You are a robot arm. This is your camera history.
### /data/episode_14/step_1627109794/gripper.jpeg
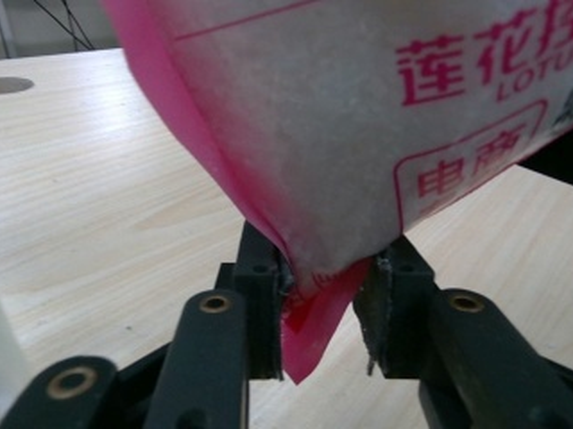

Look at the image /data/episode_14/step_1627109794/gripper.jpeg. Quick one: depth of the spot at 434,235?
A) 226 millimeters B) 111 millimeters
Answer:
A
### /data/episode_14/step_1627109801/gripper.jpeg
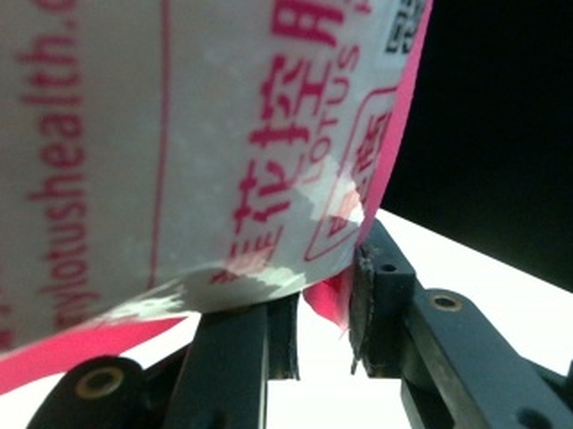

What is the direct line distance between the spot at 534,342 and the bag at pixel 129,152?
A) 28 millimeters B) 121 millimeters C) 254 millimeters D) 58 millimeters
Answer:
C
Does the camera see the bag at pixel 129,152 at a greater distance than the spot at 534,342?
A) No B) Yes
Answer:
A
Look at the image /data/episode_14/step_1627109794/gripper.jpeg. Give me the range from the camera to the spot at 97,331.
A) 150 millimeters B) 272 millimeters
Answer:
A
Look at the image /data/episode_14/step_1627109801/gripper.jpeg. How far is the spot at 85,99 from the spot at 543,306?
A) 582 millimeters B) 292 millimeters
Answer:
B
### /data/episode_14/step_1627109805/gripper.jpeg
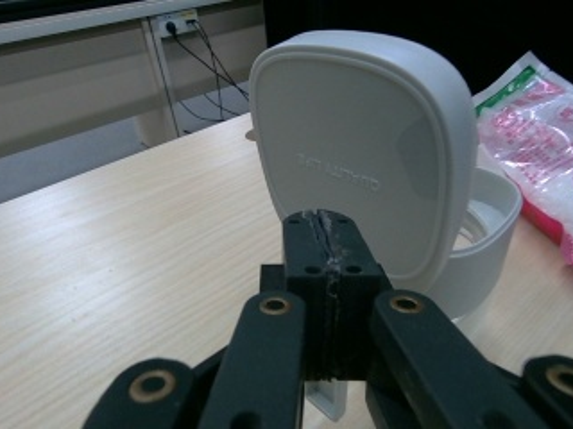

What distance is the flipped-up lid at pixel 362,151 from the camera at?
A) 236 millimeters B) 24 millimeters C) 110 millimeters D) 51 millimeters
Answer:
C
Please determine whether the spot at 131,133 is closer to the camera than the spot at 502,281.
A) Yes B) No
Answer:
B
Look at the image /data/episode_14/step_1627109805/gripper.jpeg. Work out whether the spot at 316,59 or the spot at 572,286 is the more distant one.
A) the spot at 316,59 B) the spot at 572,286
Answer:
B
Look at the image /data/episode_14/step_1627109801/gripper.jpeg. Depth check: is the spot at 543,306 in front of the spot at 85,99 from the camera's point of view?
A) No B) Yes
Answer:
A
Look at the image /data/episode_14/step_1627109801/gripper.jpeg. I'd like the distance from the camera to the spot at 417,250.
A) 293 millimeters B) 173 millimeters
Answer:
A
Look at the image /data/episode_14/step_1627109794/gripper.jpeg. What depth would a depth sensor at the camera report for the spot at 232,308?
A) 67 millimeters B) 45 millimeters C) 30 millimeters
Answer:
A
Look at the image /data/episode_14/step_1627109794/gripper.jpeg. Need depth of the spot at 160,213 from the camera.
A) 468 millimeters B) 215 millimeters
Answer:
B
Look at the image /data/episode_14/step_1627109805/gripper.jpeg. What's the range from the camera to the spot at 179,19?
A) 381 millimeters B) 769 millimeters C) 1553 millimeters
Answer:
C
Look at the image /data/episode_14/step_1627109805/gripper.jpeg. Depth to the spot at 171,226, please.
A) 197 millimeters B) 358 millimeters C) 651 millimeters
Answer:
B
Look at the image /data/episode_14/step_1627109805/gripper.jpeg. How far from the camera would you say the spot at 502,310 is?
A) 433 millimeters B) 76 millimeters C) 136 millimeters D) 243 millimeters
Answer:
D
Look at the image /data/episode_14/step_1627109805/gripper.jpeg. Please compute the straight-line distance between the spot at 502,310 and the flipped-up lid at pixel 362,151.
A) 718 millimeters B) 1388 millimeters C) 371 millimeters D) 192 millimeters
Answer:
D
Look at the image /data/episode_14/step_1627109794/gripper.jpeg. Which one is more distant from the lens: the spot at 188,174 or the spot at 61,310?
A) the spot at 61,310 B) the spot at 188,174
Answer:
B
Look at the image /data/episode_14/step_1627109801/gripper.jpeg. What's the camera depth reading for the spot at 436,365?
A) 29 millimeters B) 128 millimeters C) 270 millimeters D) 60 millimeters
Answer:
D
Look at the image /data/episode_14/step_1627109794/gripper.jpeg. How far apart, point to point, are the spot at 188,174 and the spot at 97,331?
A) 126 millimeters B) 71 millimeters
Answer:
A
